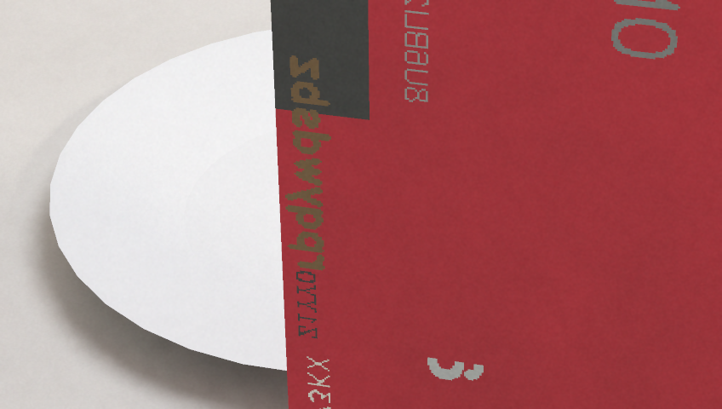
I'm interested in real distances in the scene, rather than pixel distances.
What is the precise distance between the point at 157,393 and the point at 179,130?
12.0 centimetres

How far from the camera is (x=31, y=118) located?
2.301ft

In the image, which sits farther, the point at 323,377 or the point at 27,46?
the point at 27,46

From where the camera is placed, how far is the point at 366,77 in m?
0.362

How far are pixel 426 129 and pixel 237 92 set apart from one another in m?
0.333

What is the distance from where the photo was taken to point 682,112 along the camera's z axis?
35.0 centimetres

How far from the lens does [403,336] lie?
39.5 centimetres

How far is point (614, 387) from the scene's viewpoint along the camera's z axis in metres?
0.390

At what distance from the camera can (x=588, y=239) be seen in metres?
0.371

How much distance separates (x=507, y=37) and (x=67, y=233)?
294 millimetres

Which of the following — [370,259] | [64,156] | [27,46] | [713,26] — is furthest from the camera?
[27,46]

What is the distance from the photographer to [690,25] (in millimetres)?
340

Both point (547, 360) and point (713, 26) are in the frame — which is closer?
point (713, 26)

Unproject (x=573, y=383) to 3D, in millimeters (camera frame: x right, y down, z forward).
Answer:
(41, 34, 391)

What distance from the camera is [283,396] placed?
58.2cm

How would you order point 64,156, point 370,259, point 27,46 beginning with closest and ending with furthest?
point 370,259 < point 64,156 < point 27,46

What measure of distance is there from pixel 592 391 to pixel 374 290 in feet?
0.152

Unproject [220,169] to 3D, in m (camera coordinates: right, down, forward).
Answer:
(-0.046, -0.012, 0.668)

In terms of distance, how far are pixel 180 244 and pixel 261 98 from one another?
0.080 m

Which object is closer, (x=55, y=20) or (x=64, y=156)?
(x=64, y=156)

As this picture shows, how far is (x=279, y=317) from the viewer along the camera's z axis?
0.601 m

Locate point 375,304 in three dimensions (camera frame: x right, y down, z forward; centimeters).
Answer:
(0.3, 1.9, 39.2)

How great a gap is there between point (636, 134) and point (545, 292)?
4.1cm
